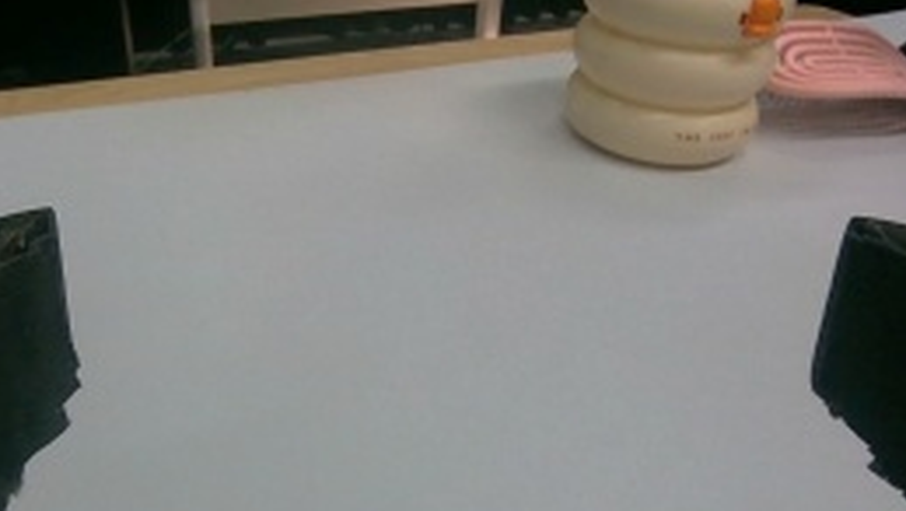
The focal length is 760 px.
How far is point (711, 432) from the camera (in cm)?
24.5
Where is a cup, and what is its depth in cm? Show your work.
Position in the image: (683, 50)
Endpoints: (573, 38), (774, 67)
Apparent span = √((774 - 573)² + (67 - 38)²) = 203 px
True span ≈ 9.9 cm
Distance = focal length · true span / apparent span = 760 · 9.9 / 203 = 37.1 cm
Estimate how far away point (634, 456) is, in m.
0.235
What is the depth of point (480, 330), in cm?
28.4
